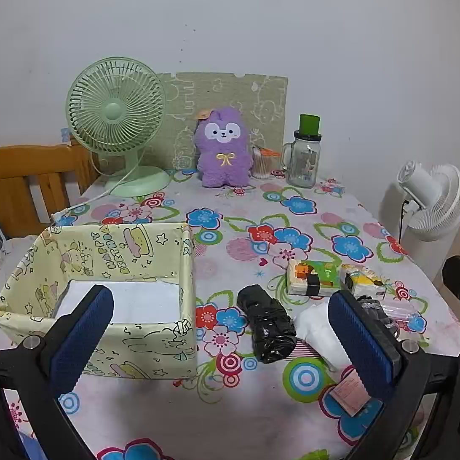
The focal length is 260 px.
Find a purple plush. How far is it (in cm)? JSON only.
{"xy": [224, 163], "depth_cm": 62.3}
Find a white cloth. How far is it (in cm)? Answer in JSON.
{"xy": [313, 328], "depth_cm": 25.6}
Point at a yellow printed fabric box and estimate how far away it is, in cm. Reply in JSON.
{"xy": [149, 252], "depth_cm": 31.6}
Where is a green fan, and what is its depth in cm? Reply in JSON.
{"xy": [116, 98], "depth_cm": 45.1}
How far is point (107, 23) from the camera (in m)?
0.534
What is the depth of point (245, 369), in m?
0.240
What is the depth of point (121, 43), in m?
0.572
